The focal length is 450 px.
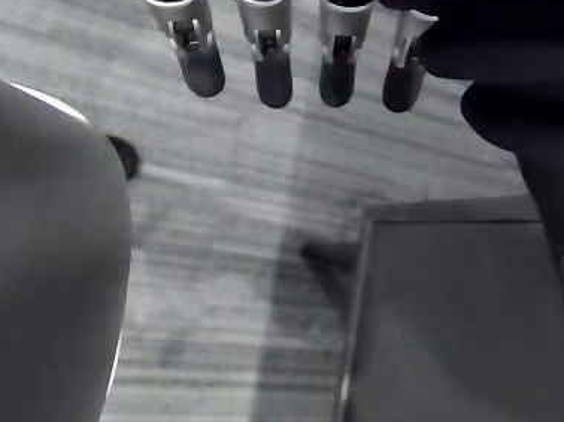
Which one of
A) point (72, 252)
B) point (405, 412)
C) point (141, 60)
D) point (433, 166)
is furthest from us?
point (433, 166)

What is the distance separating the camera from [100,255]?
156mm

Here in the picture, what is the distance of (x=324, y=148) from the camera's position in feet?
2.292

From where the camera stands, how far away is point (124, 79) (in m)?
0.604

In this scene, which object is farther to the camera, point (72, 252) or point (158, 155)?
point (158, 155)

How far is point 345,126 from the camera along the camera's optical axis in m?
0.712

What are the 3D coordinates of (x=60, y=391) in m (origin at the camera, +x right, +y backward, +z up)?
(-0.064, -0.141, -0.052)

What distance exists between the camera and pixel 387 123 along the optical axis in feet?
2.417

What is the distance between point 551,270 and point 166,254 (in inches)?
19.24

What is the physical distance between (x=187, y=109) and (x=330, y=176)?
235 millimetres

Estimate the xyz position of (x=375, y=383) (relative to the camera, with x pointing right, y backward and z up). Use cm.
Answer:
(7.9, -37.7, -14.4)

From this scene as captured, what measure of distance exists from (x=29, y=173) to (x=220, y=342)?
21.27 inches

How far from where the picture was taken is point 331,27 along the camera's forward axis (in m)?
0.141

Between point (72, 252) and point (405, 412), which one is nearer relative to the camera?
point (72, 252)

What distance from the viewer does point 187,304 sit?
62.6cm

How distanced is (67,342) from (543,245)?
226 mm

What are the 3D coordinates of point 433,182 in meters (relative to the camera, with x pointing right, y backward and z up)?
(0.267, -0.767, 0.049)

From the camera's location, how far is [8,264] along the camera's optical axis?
124mm

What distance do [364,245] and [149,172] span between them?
32.4 cm

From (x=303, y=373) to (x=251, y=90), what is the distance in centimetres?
42.7

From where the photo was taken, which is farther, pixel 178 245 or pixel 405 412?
pixel 178 245

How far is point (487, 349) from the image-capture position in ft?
0.867

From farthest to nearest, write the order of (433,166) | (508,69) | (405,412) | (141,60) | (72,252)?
(433,166) → (141,60) → (405,412) → (72,252) → (508,69)
